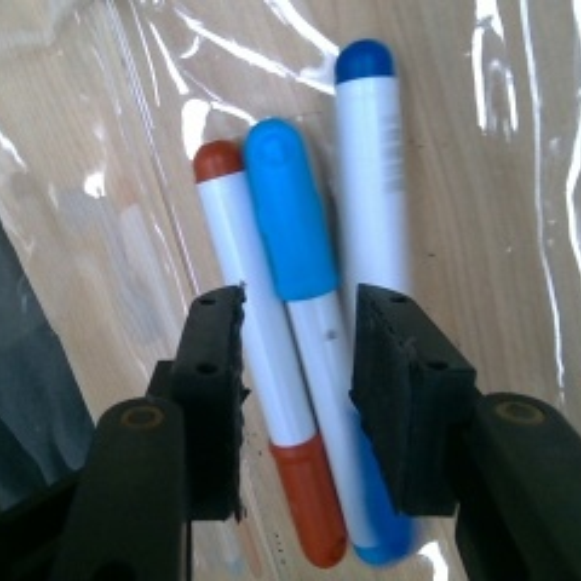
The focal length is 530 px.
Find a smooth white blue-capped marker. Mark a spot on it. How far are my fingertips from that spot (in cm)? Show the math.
Where the fingertips would meet: at (295, 321), depth ≈ 11.2 cm
Smooth white blue-capped marker: at (369, 139), depth ≈ 12.9 cm
Ahead = object depth - fingertip depth = 12.9 - 11.2 = 1.7 cm
Right of the fingertips ≈ 2.0 cm
Down from the fingertips ≈ -4.4 cm
Distance = √(ahead² + right² + down²) = √(1.7² + 2.0² + (-4.4)²) = 5.1 cm
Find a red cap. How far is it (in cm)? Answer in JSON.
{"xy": [216, 160], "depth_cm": 14.2}
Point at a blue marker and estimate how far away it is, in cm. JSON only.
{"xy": [286, 204], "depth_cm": 13.6}
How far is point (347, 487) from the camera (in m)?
0.153
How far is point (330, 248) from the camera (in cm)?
14.0
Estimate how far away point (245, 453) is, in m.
0.178
